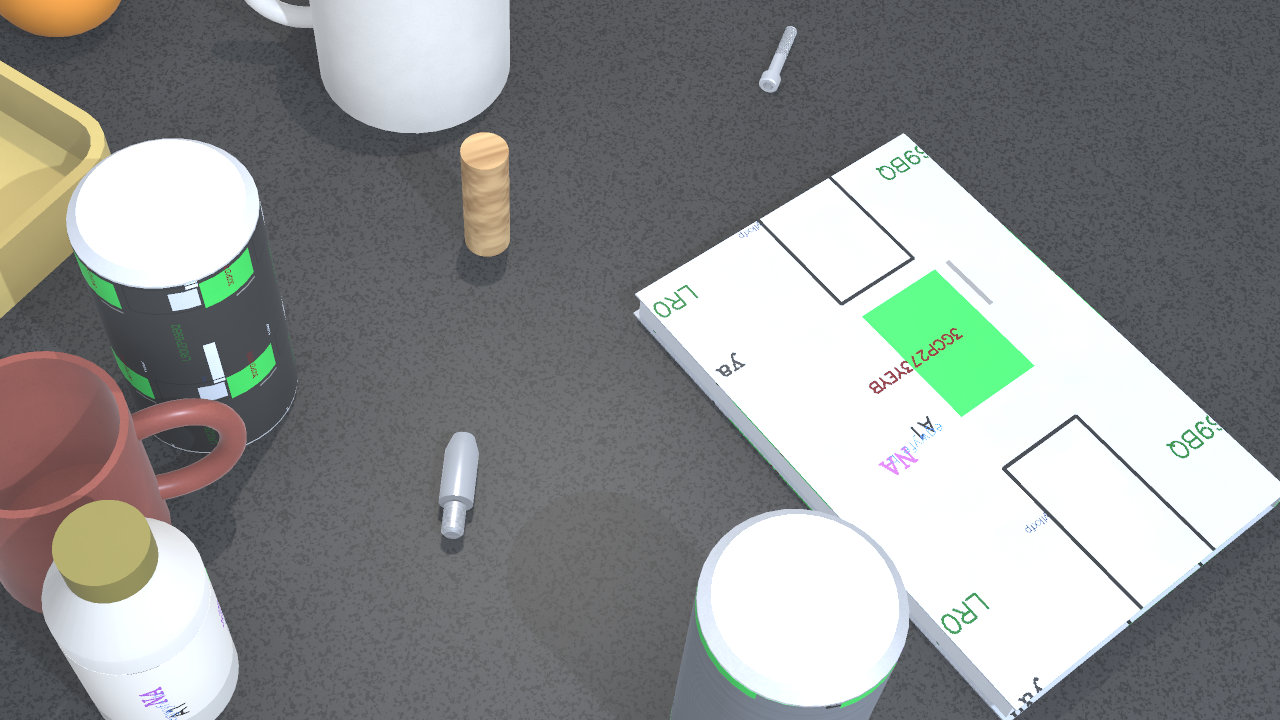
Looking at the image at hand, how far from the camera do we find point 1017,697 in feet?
1.954

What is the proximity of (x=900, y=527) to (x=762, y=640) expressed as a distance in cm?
16.0

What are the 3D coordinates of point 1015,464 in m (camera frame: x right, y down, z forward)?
(0.151, 0.042, 0.650)

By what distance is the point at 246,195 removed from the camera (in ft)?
1.860

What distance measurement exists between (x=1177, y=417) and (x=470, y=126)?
338 mm

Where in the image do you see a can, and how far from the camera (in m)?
(792, 623), 0.490 m

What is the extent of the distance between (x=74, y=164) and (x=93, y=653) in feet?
0.924

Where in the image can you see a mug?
(74, 444)

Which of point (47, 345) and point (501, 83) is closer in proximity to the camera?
point (47, 345)

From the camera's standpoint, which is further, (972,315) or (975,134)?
(975,134)

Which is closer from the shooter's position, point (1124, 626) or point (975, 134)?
point (1124, 626)

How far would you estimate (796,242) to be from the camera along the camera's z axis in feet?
2.311

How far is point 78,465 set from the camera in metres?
0.637

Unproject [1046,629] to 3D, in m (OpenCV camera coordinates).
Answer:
(0.154, 0.102, 0.611)

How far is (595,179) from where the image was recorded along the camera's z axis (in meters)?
0.736

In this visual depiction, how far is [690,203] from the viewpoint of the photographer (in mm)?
732

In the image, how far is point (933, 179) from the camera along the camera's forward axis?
72.9 centimetres

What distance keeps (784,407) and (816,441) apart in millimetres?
20

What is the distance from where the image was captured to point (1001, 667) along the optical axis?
602 millimetres
